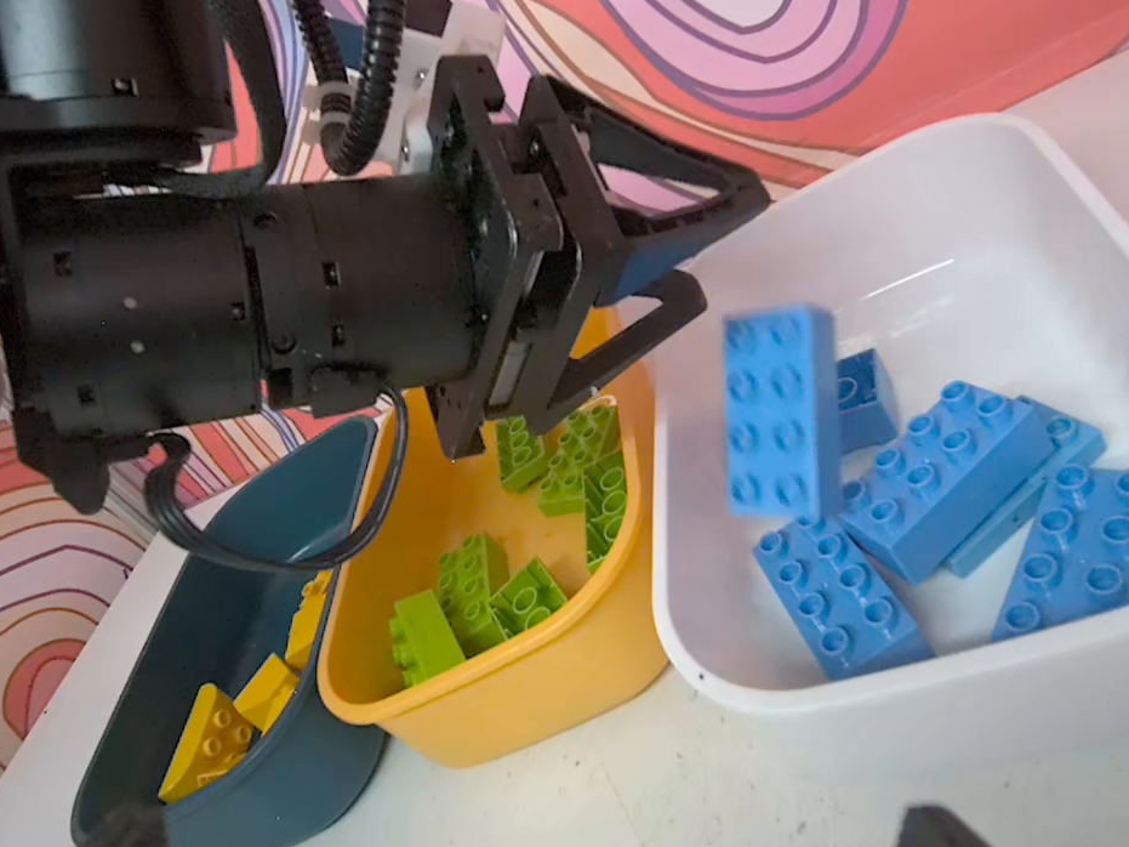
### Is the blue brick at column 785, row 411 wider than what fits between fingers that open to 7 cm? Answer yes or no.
No

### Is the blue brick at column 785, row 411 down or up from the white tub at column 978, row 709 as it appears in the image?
Up

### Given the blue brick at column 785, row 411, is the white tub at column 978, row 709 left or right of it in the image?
Right

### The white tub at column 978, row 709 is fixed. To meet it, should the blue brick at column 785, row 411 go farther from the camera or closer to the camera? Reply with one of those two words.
Closer

